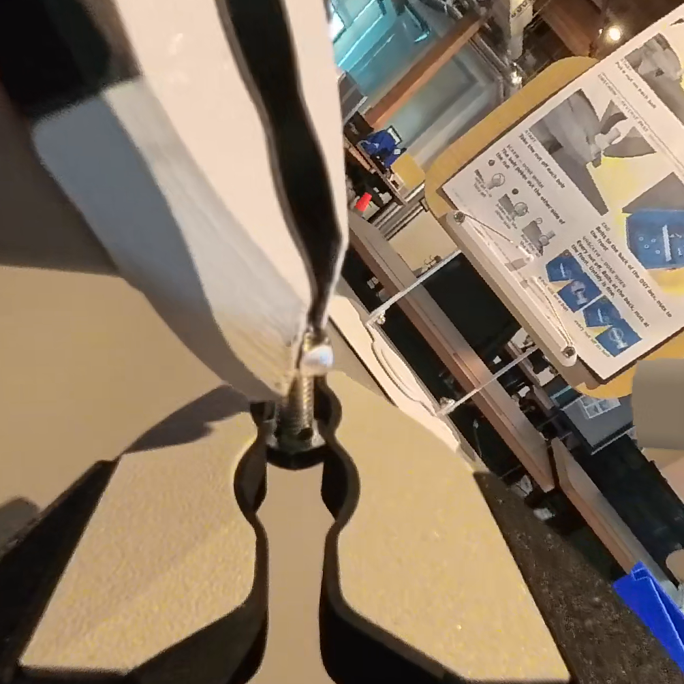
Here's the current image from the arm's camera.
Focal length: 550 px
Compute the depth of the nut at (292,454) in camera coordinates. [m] 0.109 m from the camera.
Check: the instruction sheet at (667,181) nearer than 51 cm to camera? no
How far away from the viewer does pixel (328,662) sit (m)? It's roughly 0.072 m from the lens.
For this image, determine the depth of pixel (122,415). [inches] Roughly 8.6 in.
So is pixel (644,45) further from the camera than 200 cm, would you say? no
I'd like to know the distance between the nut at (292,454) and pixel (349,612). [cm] Close to 4.6 cm.
